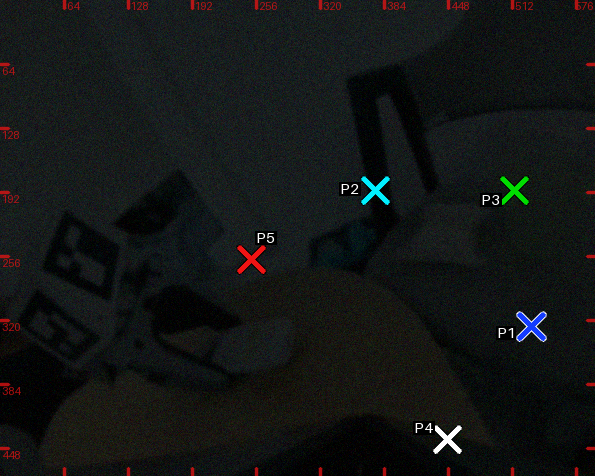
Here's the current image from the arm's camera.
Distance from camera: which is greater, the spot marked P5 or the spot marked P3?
The more distant is the spot marked P5.
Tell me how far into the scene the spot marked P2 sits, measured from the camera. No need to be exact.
Close to 0.32 metres.
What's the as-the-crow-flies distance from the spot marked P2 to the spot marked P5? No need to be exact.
I get 0.57 metres.
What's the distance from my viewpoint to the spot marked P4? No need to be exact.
Somewhere near 0.06 metres.
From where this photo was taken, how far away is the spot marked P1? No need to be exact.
The spot marked P1 sits about 0.12 metres away.
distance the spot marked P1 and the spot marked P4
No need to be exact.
0.14 metres
